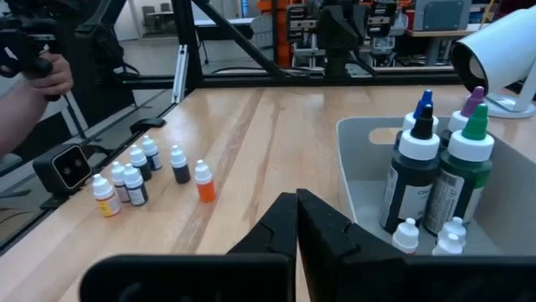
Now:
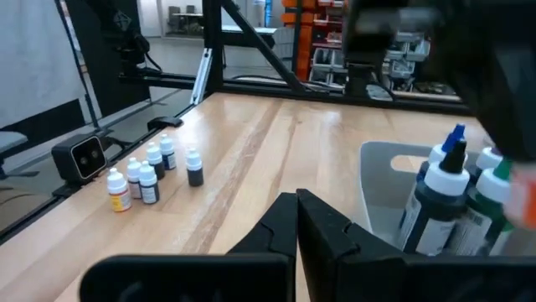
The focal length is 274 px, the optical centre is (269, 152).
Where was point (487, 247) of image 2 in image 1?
[462, 206]
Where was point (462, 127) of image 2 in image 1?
[430, 92]
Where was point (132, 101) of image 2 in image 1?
[117, 108]
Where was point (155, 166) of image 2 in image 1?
[140, 168]
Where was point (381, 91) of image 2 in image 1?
[360, 68]
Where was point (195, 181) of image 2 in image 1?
[182, 178]
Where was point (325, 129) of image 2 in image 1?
[308, 113]
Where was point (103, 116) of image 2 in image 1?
[89, 126]
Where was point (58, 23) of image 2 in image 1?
hidden
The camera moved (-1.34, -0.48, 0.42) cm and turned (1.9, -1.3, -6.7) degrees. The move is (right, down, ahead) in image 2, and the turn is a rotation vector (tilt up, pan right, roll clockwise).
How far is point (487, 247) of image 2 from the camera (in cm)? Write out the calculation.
In image 1: (462, 206)
Lens distortion: small
Without the rotation = (462, 206) rotated by (-1.9, 1.3, 6.7) degrees = (465, 240)
Shift in x = 465 - 487 = -22 px
Pixels from centre = 465 - 269 = 196 px
Depth = (focal length * move right - pixels from centre * move ahead) / shift = (274 * (-1.34) - 196 * 0.42) / (-22) = (-367.16 - 82.32) / (-22) = -449.48 / (-22) = 20.4 cm
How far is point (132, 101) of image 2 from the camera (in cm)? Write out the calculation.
In image 1: (117, 108)
Lens distortion: small
Without the rotation = (117, 108) rotated by (-1.9, 1.3, 6.7) degrees = (131, 101)
Shift in x = 131 - 132 = -1 px, too small to triangulate
Estimated depth ≈ 291.6 cm
